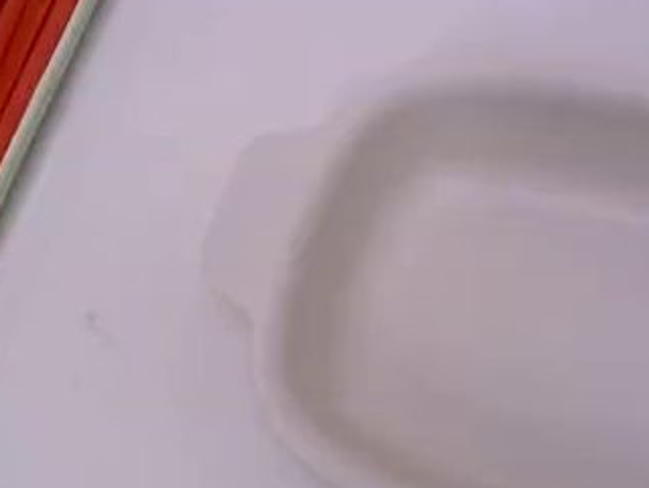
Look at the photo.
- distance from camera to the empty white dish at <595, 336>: 10.2in
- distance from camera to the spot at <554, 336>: 10.3in
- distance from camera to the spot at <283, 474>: 10.1in
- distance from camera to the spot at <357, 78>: 12.3in
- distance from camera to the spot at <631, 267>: 10.5in
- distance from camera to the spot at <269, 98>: 12.3in
